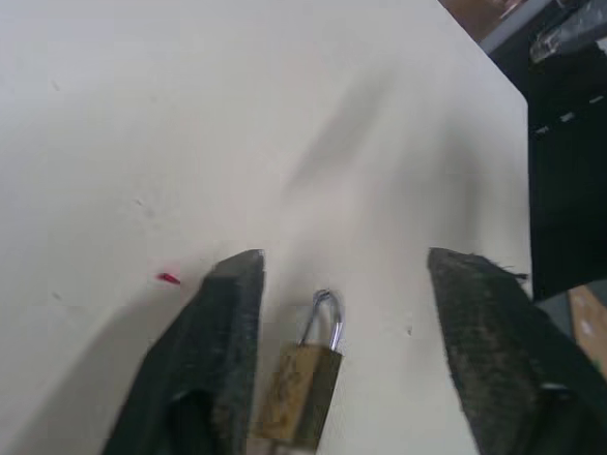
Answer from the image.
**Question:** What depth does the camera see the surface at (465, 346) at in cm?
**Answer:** About 7.7 cm from the camera.

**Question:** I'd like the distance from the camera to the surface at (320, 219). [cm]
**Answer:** Its depth is about 15.4 cm.

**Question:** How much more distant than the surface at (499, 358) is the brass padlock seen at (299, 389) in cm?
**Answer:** Around 3.6 cm, I think.

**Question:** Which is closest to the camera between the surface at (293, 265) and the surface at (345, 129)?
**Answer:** The surface at (293, 265) is closer.

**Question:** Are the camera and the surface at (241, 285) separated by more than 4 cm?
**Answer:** yes

